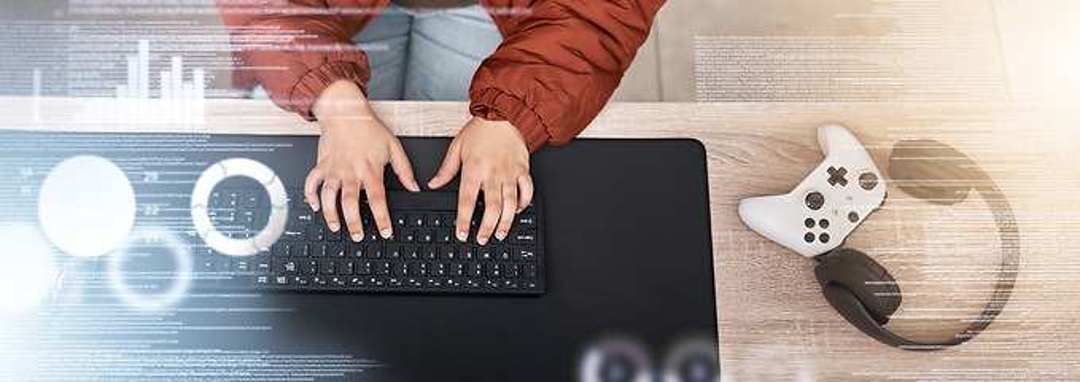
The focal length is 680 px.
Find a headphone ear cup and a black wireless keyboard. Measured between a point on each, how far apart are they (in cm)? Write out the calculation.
Headphone ear cup: at (861, 282), depth ≈ 72.3 cm
Black wireless keyboard: at (374, 257), depth ≈ 75.0 cm
Difference in the image plane ≈ 52.8 cm
Depth difference = 75.0 − 72.3 = 2.7 cm
Straight-line distance = √(difference in the image plane² + depth difference²) = √(52.8² + 2.7²) = 52.9 cm
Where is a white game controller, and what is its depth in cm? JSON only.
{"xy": [821, 198], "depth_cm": 76.8}
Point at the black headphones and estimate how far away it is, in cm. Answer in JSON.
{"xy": [877, 284], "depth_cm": 72.6}
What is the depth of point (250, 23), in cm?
81.1
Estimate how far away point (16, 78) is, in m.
0.791
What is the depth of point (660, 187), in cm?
80.4
